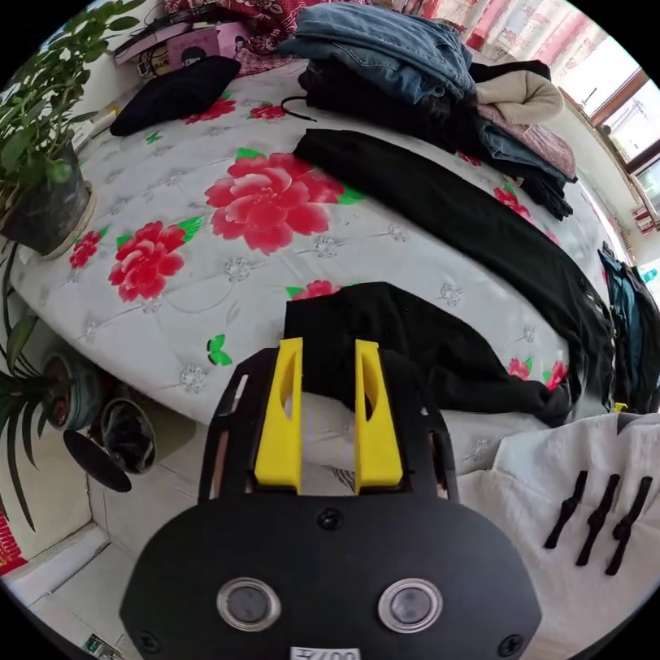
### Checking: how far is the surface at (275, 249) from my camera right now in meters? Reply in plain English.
The camera sees the surface at (275, 249) at a depth of 0.246 m.

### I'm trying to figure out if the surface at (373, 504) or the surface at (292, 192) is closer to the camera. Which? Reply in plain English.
Comparing the surface at (373, 504) and the surface at (292, 192), the smaller distance from the camera belongs to the surface at (373, 504).

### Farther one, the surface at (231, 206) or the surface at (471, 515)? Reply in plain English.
Of the surface at (231, 206) and the surface at (471, 515), the camera is farther from the surface at (231, 206).

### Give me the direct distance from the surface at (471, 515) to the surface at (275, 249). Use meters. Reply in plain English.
The real-world distance between the surface at (471, 515) and the surface at (275, 249) is approximately 0.267 m.

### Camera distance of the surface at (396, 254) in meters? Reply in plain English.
Measured from the camera, the surface at (396, 254) is 0.268 m away.

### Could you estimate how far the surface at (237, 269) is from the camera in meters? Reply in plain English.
Seen from the camera, the surface at (237, 269) lies at a depth of 0.235 m.

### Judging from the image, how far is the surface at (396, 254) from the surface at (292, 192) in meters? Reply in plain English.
The segment joining the surface at (396, 254) and the surface at (292, 192) has a length of 0.156 m.

